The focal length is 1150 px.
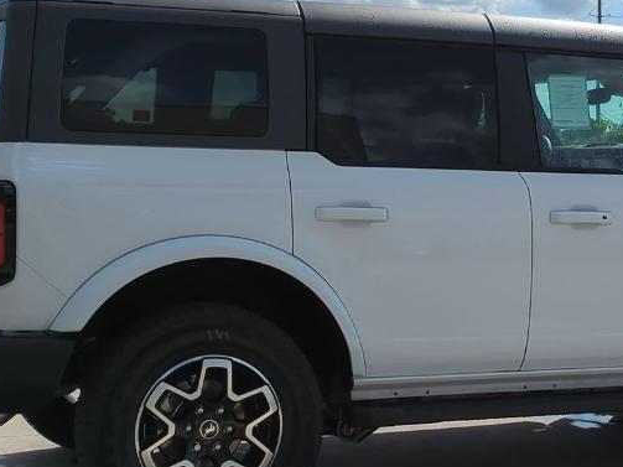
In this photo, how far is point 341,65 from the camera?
184 inches

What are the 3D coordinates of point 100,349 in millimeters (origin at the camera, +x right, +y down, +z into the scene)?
(-786, 437, 4419)

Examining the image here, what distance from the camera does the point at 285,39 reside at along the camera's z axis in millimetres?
4582

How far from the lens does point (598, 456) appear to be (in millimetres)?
5897

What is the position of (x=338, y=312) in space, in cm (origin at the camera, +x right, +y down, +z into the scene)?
(11, 31, 447)

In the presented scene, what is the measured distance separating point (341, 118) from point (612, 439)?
2803 millimetres

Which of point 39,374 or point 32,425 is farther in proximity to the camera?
point 32,425

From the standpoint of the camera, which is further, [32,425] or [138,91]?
[32,425]

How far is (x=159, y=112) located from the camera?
4389 millimetres

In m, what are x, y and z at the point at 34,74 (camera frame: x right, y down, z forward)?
(-1.00, -0.57, 4.28)

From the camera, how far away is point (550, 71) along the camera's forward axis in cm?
495

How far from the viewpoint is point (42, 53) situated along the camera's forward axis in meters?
4.30

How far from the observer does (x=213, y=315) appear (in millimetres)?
4338

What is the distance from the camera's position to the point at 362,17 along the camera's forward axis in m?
4.74

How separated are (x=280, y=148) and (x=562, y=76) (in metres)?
1.37

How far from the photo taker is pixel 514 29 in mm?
4930

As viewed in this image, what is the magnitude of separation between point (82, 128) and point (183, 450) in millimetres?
1253

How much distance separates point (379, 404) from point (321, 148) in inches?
42.4

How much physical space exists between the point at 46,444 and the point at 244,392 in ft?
7.08

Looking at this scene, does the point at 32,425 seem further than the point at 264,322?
Yes

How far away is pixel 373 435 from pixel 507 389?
1775 millimetres
